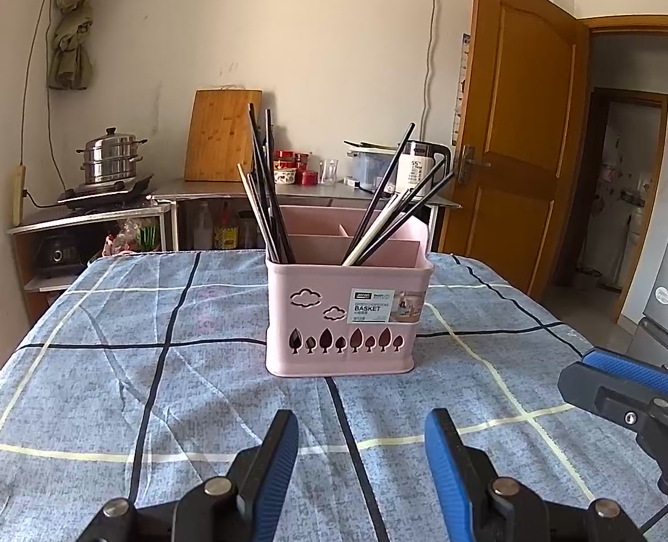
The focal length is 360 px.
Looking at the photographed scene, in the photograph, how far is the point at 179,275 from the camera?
524 mm

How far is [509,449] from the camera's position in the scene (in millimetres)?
238

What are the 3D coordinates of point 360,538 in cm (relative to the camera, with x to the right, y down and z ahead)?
(1.3, 15.8, 16.8)

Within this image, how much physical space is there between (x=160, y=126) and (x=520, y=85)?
1675 mm

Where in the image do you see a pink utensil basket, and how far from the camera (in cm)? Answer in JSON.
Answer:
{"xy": [342, 317], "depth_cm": 31.2}

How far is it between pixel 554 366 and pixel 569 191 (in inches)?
68.62

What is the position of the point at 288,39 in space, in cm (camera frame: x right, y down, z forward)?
(-23.4, -111.8, 143.0)

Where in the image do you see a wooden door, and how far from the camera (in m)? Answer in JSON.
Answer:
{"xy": [521, 132], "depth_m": 1.450}

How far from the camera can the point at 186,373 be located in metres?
0.30

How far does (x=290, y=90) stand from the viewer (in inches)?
60.16

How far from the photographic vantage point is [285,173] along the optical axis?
1529 mm

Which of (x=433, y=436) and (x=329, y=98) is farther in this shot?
(x=329, y=98)

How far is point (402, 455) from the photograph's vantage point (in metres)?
0.23

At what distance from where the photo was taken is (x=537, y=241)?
5.592ft

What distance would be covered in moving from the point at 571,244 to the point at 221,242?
3.00 metres

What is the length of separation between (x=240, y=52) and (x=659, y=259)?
119.86 inches

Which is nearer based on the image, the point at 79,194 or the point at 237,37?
the point at 79,194

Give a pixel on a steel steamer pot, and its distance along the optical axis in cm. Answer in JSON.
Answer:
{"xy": [111, 158], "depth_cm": 114.4}

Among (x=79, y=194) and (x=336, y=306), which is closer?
(x=336, y=306)

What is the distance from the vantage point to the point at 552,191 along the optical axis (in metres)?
1.61

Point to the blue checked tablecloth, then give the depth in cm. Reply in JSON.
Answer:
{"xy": [134, 421], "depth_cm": 23.7}
